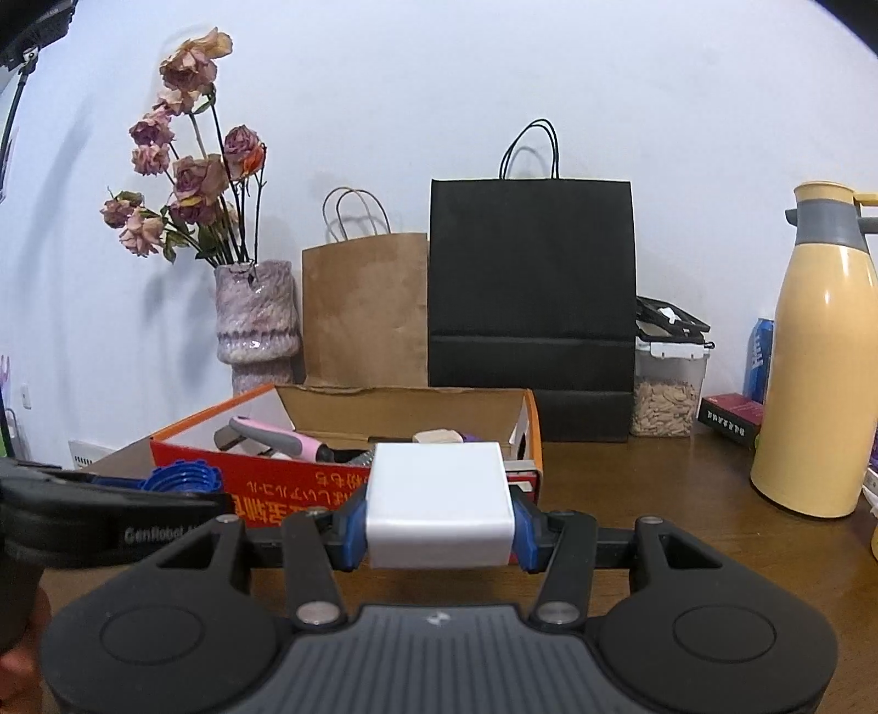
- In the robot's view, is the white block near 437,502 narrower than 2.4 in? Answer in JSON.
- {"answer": true}
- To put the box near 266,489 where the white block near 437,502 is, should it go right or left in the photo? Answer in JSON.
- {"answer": "right"}
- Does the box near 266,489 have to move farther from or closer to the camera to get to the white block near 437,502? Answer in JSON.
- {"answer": "closer"}
